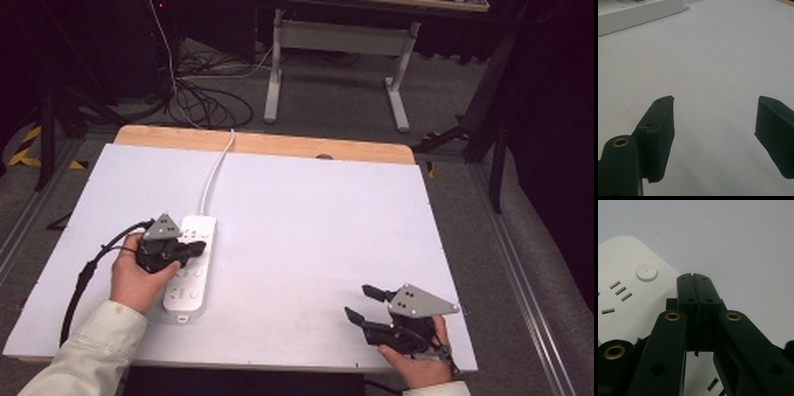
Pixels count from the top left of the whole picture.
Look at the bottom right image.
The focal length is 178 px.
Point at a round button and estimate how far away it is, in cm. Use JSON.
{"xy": [646, 273], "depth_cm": 12.3}
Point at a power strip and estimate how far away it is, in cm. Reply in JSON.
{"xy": [604, 264], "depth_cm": 12.6}
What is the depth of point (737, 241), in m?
0.19
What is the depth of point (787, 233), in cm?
20.5
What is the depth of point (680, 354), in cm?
5.7
